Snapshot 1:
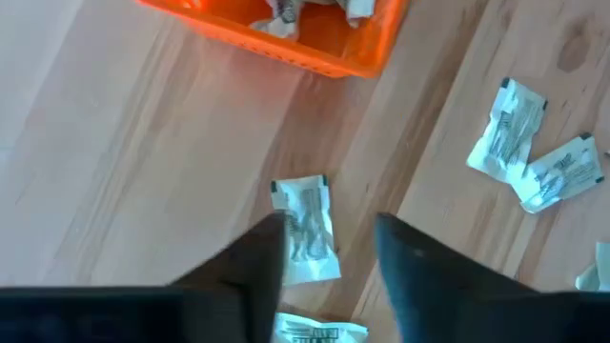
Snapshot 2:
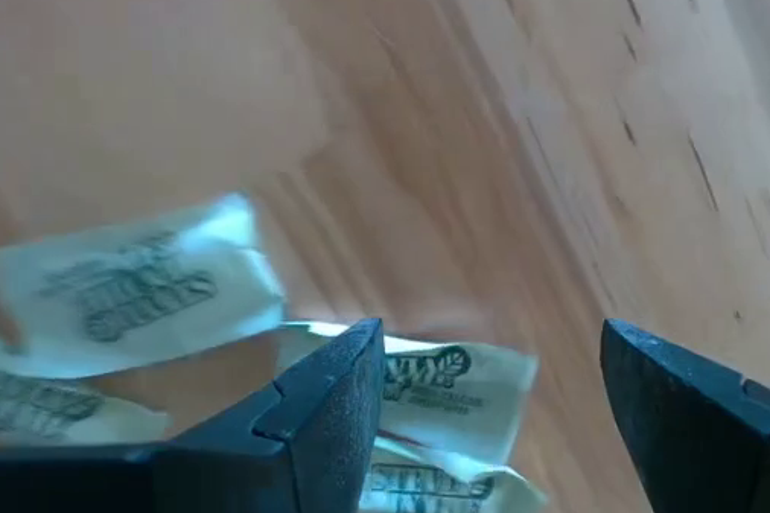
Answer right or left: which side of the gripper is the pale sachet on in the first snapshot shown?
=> right
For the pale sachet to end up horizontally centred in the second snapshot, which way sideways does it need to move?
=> right
